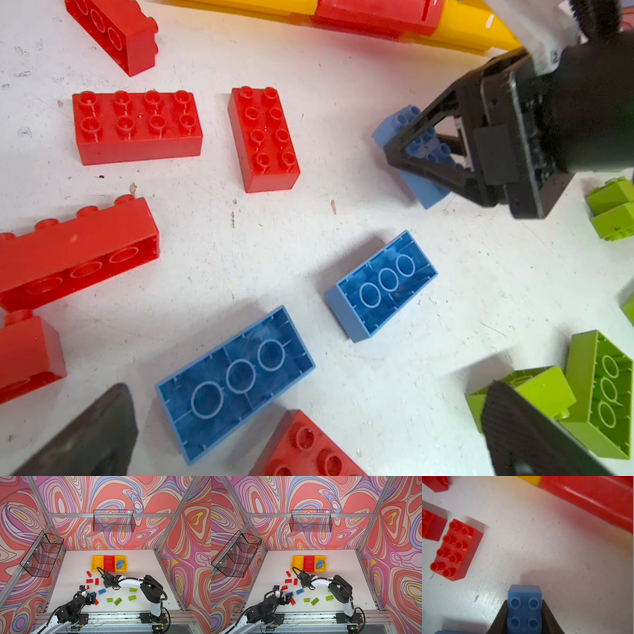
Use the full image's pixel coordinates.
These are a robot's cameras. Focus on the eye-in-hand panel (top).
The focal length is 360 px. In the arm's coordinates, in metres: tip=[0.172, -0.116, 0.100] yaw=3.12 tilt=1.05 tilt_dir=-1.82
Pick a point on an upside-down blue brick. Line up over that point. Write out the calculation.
Upside-down blue brick: at (236, 380)
Where the gripper would land: (243, 419)
Gap right in the picture ≈ -0.003 m
Gap up in the picture ≈ 0.015 m
Picture right, in the arm's axes = (cos(yaw), sin(yaw)) = (cos(3.12), sin(3.12)) = (-1.000, 0.022)
Picture up, in the arm's axes = (-sin(yaw), cos(yaw)) = (-0.022, -1.000)
Move = gap right * picture right + gap up * picture up = -0.003 * (-1.000, 0.022) + 0.015 * (-0.022, -1.000) = (0.003, -0.015) m
Goal = tip + move = (0.172, -0.116) + (0.003, -0.015) = (0.175, -0.131) m
Distance to move = sqrt(0.003^2 + (-0.015)^2) = 0.015 m
Lined up already (within 0.02 m)? 0.015 < 0.02, so yes
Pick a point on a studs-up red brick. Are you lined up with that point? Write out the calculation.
Studs-up red brick: at (325, 475)
Where the gripper would land: (243, 419)
Gap right in the picture ≈ 0.037 m
Gap up in the picture ≈ -0.020 m
Picture right, in the arm's axes = (cos(yaw), sin(yaw)) = (cos(3.12), sin(3.12)) = (-1.000, 0.022)
Picture up, in the arm's axes = (-sin(yaw), cos(yaw)) = (-0.022, -1.000)
Move = gap right * picture right + gap up * picture up = 0.037 * (-1.000, 0.022) + (-0.020) * (-0.022, -1.000) = (-0.037, 0.021) m
Goal = tip + move = (0.172, -0.116) + (-0.037, 0.021) = (0.135, -0.095) m
Distance to move = sqrt((-0.037)^2 + 0.021^2) = 0.043 m
Lined up (within 0.02 m)? 0.043 >= 0.02, so no
